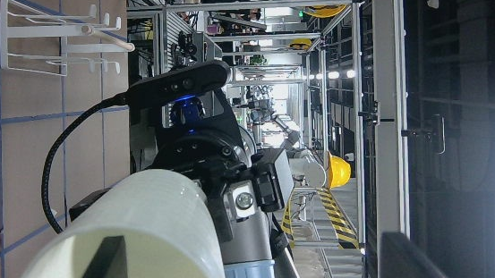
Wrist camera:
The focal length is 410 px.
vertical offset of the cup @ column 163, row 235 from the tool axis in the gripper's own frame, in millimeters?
14 mm up.
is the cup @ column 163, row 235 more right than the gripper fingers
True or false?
False.
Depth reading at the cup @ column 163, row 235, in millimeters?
Roughly 136 mm.
